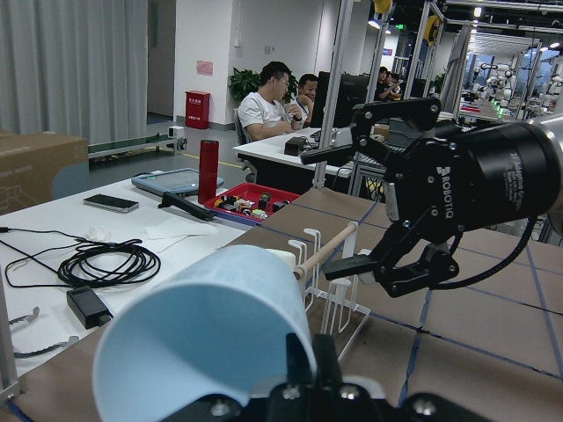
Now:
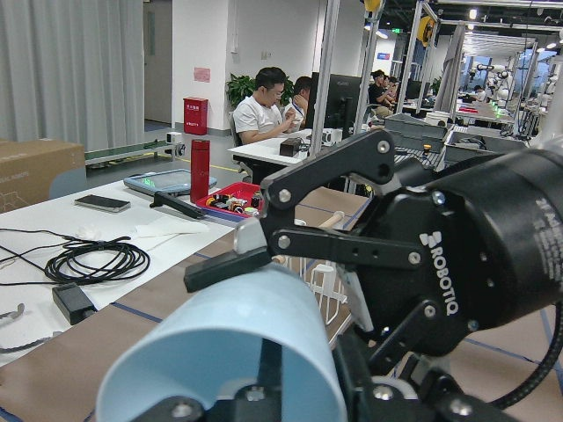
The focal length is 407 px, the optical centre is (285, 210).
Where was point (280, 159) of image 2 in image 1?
[285, 158]
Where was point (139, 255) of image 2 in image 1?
[150, 258]
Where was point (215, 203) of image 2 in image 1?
[223, 205]
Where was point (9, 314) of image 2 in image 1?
[24, 317]
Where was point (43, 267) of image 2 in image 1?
[56, 269]
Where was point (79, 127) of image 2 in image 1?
[82, 120]
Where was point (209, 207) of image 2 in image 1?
[217, 208]
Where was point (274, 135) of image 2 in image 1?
[279, 133]
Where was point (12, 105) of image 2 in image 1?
[15, 97]
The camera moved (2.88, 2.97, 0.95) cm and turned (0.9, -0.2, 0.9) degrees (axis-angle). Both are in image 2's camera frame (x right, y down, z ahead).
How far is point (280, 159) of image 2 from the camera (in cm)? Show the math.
Match in image 1: (285, 158)
Lens distortion: small
Without the rotation = (285, 158) rotated by (-0.9, 0.2, -0.9) degrees = (286, 164)
Disparity in x = 286 - 280 = 6 px, too small to triangulate
Depth by eye ≈ 217.3 cm
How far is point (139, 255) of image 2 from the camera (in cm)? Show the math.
Match in image 1: (150, 258)
Lens distortion: small
Without the rotation = (150, 258) rotated by (-0.9, 0.2, -0.9) degrees = (152, 267)
Disparity in x = 152 - 139 = 13 px
Pixels from centre = 152 - 285 = -133 px
Depth = (focal length × move right - pixels from centre × move ahead) / disparity = (407 × 2.88 - (-133) × 0.95) / 13 = (1172.16 - (-126.35)) / 13 = 1298.51 / 13 = 99.9 cm
